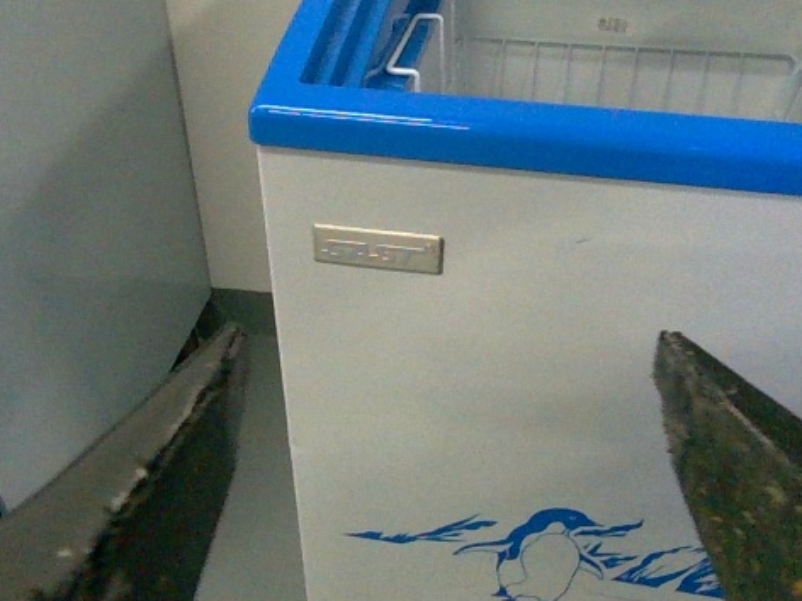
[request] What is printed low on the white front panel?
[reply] A blue drawing of a penguin with jagged, icy shapes around it is printed there.
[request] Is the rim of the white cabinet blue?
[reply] Yes, the white cabinet has a bright blue rim.
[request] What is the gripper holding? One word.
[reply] Nothing
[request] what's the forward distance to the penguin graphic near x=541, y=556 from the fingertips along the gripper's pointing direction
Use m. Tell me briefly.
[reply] 0.212m along the approach axis.
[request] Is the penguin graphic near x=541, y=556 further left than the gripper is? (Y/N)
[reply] N
